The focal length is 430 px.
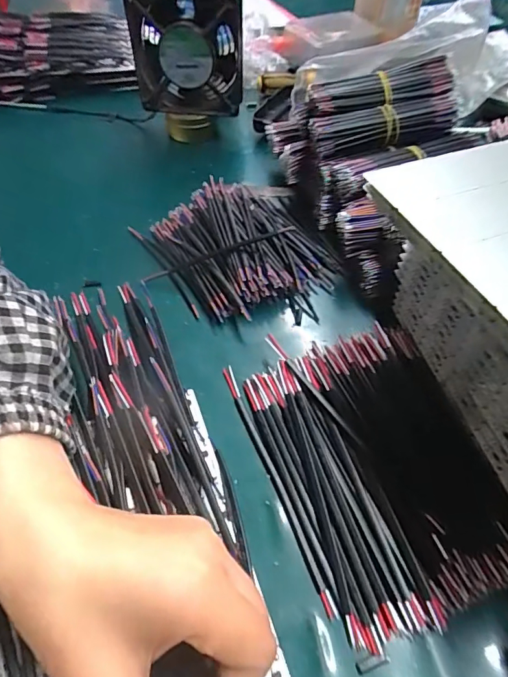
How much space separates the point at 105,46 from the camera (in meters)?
0.634

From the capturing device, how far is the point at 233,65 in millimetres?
491

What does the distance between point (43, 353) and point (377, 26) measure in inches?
26.25

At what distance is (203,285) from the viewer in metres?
0.380

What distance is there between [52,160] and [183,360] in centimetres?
44.2

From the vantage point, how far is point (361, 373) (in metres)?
0.321

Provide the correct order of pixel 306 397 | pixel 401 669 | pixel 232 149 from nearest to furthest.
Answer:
pixel 401 669
pixel 306 397
pixel 232 149

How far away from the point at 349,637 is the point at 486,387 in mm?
161

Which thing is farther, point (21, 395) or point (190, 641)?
point (21, 395)

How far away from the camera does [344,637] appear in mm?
231

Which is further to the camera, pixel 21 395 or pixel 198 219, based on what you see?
pixel 198 219

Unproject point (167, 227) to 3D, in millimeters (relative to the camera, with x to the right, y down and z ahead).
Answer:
(-86, -110, 430)

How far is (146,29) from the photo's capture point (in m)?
0.488

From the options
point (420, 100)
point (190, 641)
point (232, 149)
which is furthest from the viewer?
point (232, 149)

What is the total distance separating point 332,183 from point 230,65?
8.22 inches

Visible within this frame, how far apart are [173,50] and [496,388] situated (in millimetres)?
475

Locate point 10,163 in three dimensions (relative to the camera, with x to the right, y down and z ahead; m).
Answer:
(-0.351, -0.253, 0.628)

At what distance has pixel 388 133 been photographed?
40.3 cm

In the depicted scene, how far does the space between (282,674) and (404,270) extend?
0.270 m

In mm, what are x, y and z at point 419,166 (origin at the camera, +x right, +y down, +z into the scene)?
(103, -107, 269)

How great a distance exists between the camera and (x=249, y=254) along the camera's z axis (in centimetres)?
37.8

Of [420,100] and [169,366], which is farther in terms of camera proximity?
[420,100]

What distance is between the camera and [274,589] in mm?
246
